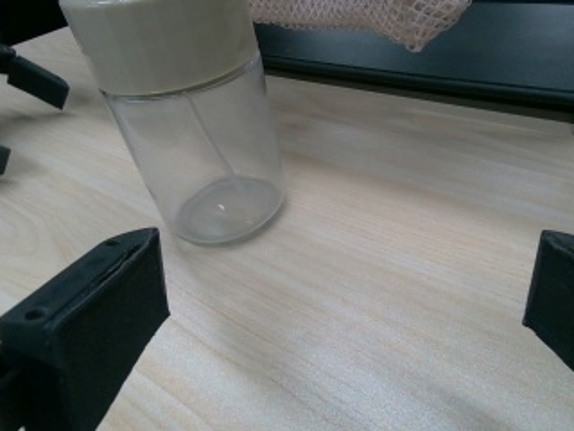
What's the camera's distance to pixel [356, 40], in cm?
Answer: I'd say 31.6 cm.
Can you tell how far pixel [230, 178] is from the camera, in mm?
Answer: The camera is 165 mm from pixel [230, 178].
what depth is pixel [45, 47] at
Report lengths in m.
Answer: 0.475 m or so.
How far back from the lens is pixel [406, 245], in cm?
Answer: I'd estimate 17.3 cm.
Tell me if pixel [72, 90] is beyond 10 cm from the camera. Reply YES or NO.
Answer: YES
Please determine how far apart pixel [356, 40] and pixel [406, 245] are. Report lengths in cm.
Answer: approx 21.2 cm
